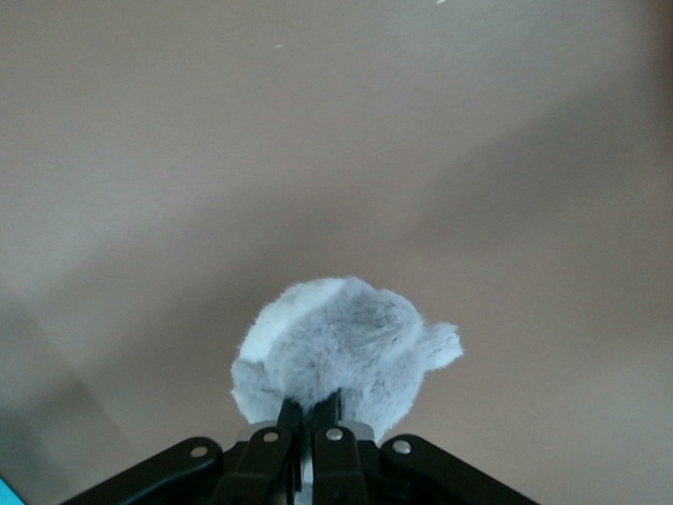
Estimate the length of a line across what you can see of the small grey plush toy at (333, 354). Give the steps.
Physical size ≈ 8.2 cm
Endpoints: (243, 342), (437, 368)
Apparent size = √((437 − 243)² + (368 − 342)²) = 196 px
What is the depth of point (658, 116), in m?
0.329
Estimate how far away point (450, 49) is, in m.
0.321
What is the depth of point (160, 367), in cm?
42.6
